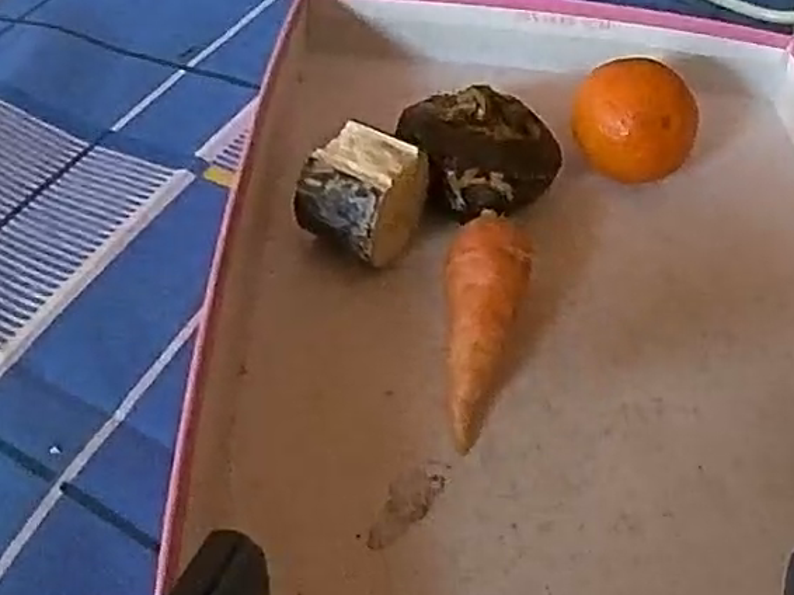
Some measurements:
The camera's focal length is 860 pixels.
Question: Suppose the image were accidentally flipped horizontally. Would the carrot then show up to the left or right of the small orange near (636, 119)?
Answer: Right.

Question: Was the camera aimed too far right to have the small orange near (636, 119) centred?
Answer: No.

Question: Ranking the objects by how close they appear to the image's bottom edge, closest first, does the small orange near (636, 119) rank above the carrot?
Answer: No.

